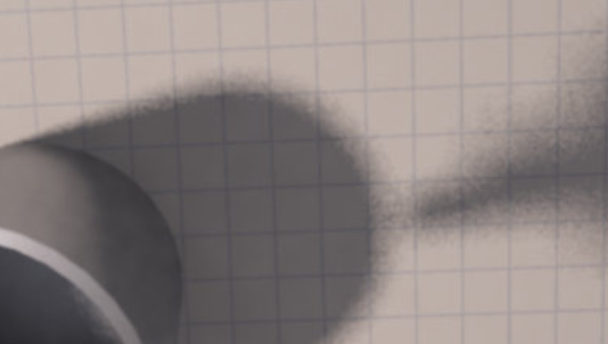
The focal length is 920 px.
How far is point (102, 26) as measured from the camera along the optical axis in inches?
9.13

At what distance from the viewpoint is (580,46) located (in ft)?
0.80

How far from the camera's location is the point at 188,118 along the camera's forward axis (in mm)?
239

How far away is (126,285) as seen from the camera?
6.97 inches

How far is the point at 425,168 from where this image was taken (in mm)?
246

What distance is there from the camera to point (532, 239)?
0.829ft
